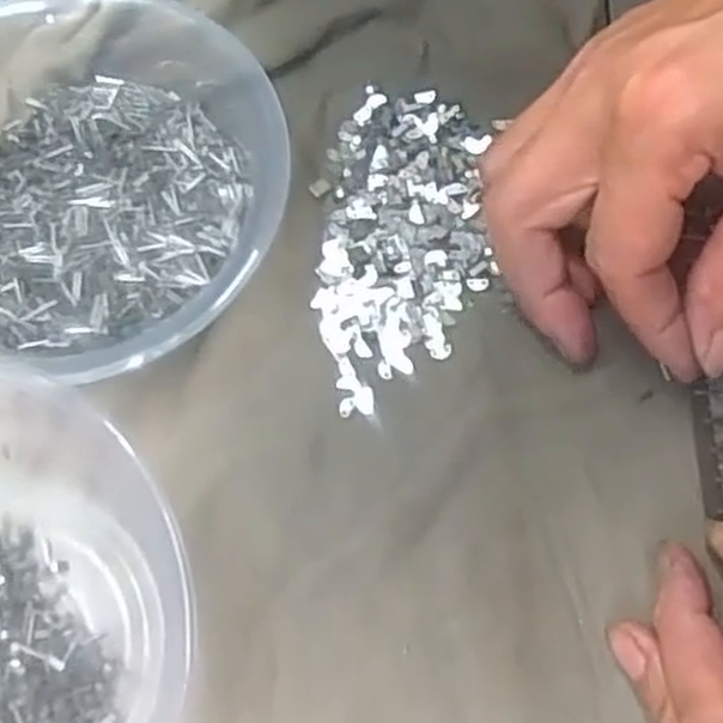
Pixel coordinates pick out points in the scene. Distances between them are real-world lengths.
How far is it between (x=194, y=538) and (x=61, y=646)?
45mm

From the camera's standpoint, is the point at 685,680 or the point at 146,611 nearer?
the point at 685,680

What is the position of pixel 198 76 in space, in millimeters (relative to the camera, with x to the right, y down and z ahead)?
(-53, -92, 298)

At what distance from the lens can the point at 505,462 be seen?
267 mm

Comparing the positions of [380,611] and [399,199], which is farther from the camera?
[399,199]

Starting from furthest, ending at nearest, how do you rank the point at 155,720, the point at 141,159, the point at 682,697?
the point at 141,159 → the point at 155,720 → the point at 682,697

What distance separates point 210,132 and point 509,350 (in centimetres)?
11.3

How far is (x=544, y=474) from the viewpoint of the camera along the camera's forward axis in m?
0.266

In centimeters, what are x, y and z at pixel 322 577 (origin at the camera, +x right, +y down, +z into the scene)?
(-1.0, 5.7, 25.6)

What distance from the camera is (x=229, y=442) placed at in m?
0.274

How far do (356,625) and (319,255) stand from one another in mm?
108

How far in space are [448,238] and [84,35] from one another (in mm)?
135

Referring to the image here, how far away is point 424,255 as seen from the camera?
0.284 metres

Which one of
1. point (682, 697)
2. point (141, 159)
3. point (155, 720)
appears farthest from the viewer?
point (141, 159)

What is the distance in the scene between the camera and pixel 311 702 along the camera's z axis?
0.250m

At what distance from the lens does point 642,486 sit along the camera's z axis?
26.4cm

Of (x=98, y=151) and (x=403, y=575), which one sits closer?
(x=403, y=575)

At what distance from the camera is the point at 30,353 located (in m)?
0.261

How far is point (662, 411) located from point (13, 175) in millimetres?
204

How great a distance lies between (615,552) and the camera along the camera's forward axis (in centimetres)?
26.0

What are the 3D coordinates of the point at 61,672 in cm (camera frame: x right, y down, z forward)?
(-8.0, 8.2, 25.7)

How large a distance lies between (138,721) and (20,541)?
0.060 metres

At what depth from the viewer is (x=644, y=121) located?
216 mm
